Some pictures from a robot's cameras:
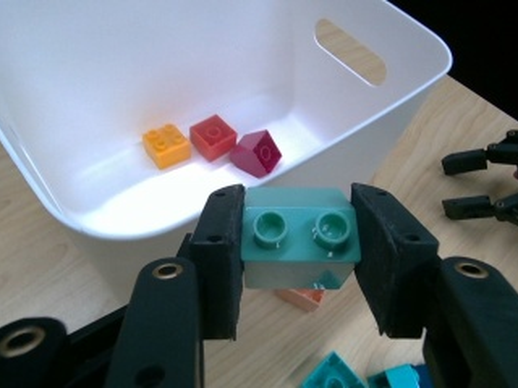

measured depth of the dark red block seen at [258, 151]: 312 mm.
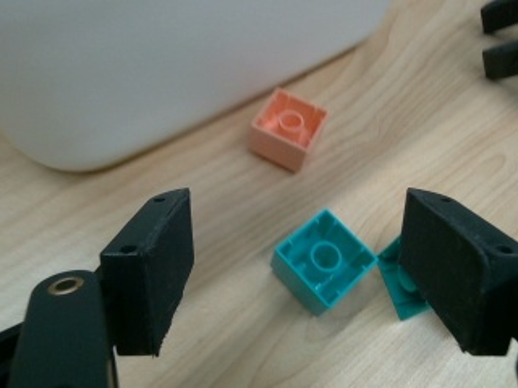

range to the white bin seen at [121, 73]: 132 mm.
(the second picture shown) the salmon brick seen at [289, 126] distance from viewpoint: 188 mm.
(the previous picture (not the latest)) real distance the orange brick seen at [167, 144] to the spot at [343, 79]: 167 mm.
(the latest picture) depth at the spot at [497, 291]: 67 mm.
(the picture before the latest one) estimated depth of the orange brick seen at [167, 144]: 310 mm.
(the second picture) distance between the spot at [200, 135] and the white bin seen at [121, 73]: 69 mm.
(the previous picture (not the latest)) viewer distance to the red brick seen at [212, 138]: 323 mm.
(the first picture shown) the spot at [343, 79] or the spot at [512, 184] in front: The spot at [343, 79].
